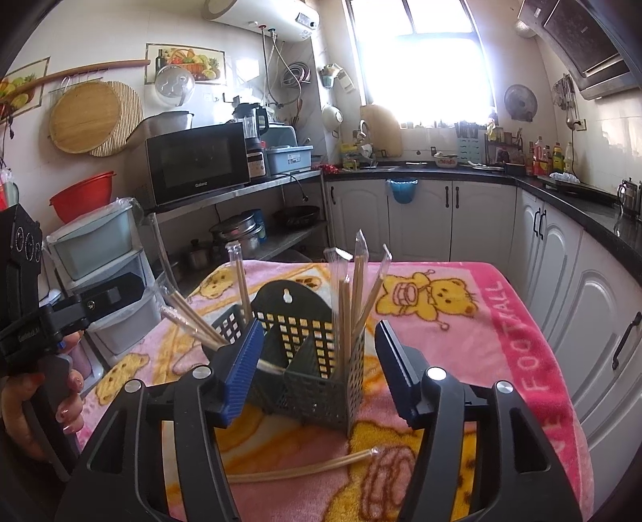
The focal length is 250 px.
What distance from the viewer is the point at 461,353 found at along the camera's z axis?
316 mm

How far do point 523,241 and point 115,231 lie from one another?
69.77 inches

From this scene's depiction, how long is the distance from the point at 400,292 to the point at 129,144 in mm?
1216

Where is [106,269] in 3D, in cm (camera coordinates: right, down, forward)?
(-69.0, 1.7, 58.1)

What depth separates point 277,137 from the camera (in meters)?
1.545

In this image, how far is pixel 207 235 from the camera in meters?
1.310

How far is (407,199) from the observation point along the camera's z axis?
135.3 cm

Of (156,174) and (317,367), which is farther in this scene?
(156,174)

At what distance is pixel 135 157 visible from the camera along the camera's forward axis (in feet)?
2.366

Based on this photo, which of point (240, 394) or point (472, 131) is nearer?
point (240, 394)

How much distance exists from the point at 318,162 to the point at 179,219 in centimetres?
105.7

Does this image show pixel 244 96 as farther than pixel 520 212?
Yes

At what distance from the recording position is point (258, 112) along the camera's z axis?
42.58 inches

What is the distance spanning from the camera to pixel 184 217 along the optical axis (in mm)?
1175

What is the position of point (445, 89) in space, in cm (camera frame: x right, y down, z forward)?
(104.3, -143.8, 144.2)

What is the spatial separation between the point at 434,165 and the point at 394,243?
688 mm

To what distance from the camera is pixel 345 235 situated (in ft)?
5.753

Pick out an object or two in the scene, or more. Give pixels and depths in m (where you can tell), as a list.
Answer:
- black counter (562, 192)
- pink bear blanket (461, 321): 0.381 m
- microwave (197, 164): 0.786 m
- dark perforated utensil holder (316, 373)
